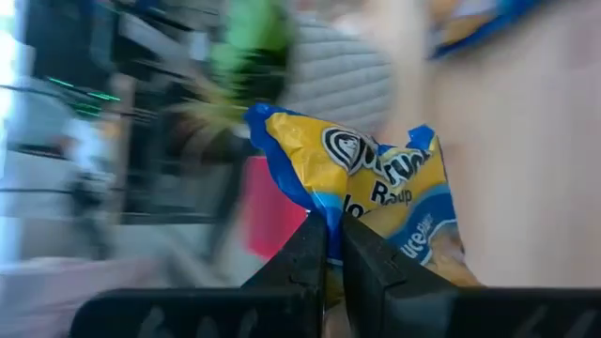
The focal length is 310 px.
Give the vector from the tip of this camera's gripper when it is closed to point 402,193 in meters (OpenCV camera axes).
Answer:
(0.028, -0.011, 0.009)

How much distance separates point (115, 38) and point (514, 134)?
2851mm

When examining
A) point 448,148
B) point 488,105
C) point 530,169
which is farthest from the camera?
point 448,148

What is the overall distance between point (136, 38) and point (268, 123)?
2848 millimetres

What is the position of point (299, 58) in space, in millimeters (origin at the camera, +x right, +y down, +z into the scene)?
(-3, -92, 247)

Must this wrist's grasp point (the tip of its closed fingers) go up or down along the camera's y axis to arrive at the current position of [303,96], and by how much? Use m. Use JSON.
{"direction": "up", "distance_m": 0.082}

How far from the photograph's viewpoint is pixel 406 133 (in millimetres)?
308

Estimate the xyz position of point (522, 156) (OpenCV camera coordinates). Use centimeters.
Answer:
(16.4, -1.2, 22.5)

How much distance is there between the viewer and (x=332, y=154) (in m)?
0.104

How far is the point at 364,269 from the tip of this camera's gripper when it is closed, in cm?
4.1

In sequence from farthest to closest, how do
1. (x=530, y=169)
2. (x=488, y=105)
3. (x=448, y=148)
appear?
(x=448, y=148), (x=488, y=105), (x=530, y=169)

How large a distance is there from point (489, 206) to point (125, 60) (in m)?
2.795

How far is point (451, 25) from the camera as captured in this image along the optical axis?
0.254 metres

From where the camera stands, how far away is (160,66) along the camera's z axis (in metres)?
2.474

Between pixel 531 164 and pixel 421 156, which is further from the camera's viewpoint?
pixel 531 164

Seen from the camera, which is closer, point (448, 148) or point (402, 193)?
point (402, 193)

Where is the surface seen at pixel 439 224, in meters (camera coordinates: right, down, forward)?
(0.055, 0.022, 0.123)

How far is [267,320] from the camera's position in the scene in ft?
0.118

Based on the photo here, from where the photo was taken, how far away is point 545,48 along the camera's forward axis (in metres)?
0.220

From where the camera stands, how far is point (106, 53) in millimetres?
2327

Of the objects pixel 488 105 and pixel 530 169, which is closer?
pixel 530 169

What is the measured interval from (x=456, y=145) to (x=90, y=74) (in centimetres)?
275.5

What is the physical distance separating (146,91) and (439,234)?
2713 millimetres

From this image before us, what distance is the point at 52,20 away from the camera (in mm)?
2169

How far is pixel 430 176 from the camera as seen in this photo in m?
0.127

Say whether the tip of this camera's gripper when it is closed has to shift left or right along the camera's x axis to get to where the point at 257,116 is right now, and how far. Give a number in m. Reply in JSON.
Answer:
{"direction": "left", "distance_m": 0.027}
